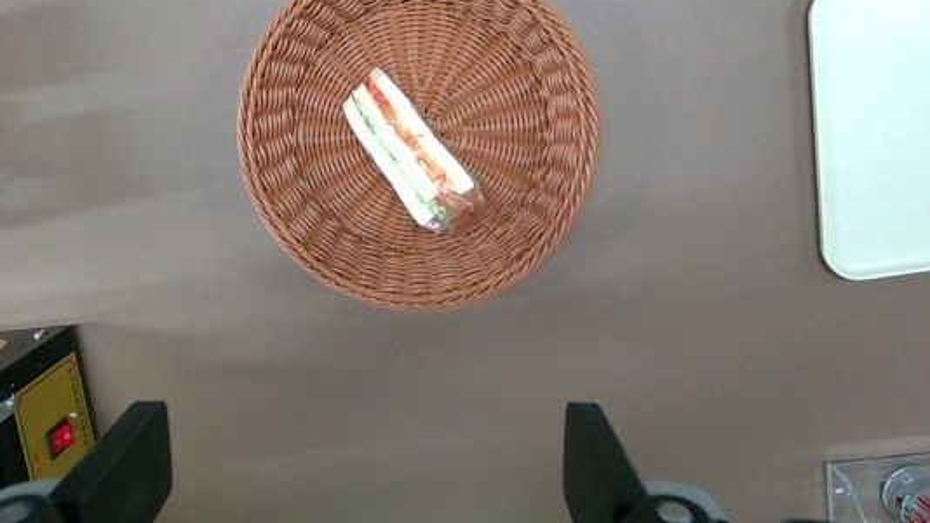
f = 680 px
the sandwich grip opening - 5 cm
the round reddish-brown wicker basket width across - 29 cm
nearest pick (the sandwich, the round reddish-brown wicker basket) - The sandwich
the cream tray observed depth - 58 cm
